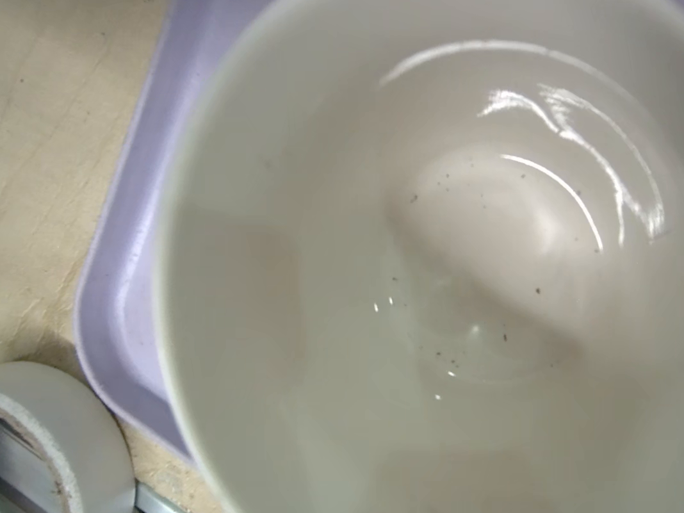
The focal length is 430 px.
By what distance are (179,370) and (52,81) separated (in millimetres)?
183

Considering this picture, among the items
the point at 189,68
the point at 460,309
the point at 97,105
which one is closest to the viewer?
the point at 460,309

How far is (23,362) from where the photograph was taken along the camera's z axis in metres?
0.22

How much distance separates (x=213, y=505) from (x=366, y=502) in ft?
0.44

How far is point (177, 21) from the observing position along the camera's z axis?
168mm

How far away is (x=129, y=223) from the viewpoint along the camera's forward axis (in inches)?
7.40

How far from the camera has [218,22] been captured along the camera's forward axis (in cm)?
17.1

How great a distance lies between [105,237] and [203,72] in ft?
0.22

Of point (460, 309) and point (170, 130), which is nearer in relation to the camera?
point (460, 309)

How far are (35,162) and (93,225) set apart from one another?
0.119ft

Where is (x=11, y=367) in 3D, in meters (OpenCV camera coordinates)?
(-0.128, 0.043, 0.208)

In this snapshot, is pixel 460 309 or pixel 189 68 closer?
pixel 460 309

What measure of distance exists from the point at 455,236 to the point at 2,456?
237 millimetres

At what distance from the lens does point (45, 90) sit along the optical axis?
0.693 feet

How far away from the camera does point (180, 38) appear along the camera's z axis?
170 millimetres

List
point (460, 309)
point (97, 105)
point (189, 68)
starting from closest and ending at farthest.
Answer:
point (460, 309) < point (189, 68) < point (97, 105)

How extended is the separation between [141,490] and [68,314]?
7.6cm

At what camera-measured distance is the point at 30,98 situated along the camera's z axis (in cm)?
21.5

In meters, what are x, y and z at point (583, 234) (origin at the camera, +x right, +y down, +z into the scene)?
(0.066, -0.006, 0.107)

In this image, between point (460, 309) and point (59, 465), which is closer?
point (460, 309)

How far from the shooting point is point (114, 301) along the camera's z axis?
194mm

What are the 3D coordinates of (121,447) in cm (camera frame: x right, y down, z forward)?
(-8.7, 7.4, 20.0)

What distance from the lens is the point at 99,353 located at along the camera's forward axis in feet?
0.63
